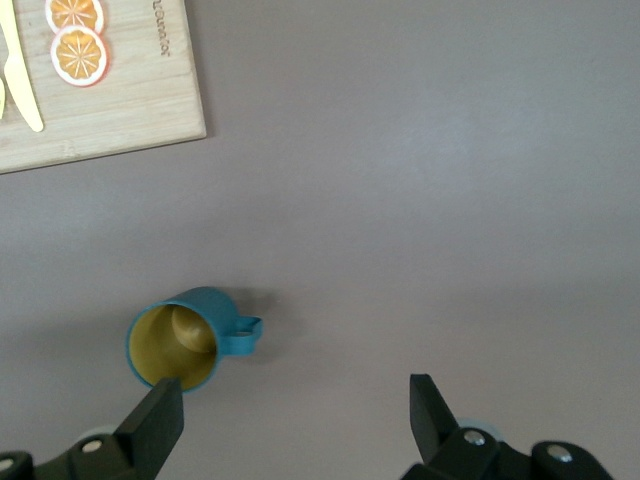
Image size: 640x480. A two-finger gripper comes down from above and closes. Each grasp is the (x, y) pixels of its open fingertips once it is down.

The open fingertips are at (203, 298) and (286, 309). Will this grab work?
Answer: No

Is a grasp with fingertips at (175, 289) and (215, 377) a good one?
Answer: Yes

